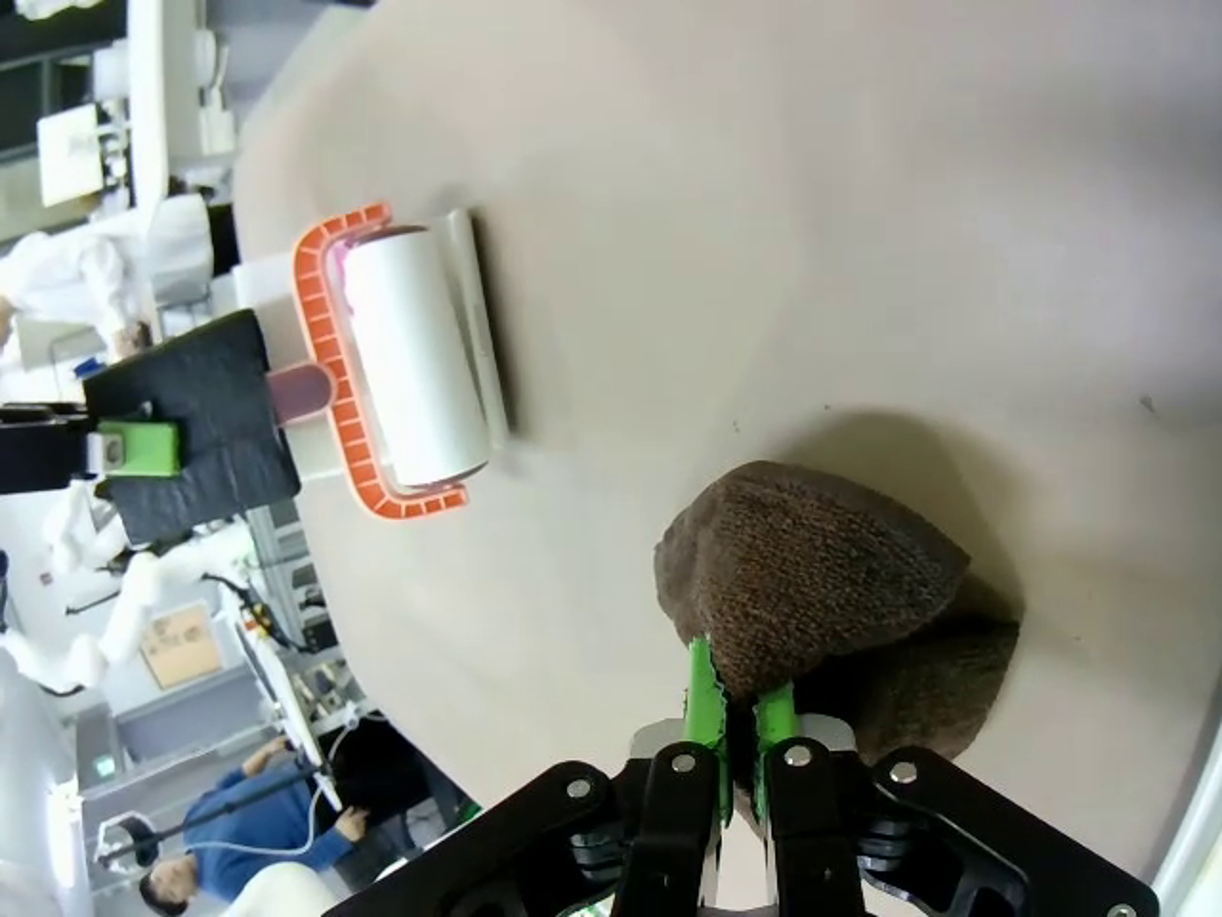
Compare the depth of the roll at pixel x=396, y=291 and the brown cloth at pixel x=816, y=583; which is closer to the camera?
The brown cloth.
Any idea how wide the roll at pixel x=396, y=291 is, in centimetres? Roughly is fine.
~4 cm.
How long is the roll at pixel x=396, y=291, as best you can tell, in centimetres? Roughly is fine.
~10 cm.
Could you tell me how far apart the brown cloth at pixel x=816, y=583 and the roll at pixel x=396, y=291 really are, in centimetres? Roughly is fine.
~19 cm.
